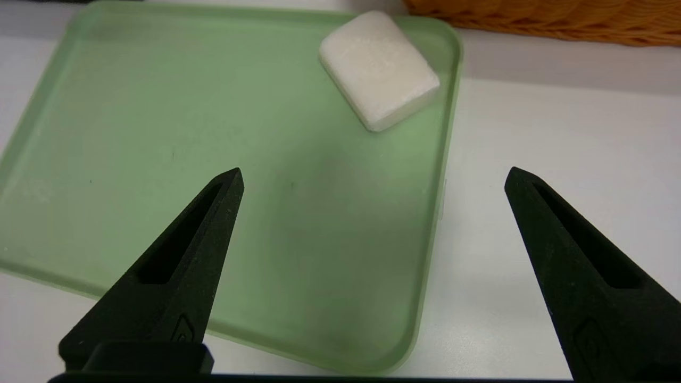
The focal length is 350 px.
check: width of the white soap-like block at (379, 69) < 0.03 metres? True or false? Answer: false
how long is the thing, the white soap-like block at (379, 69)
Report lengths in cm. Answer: 8.5 centimetres
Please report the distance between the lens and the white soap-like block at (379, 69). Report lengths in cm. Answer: 24.6 centimetres
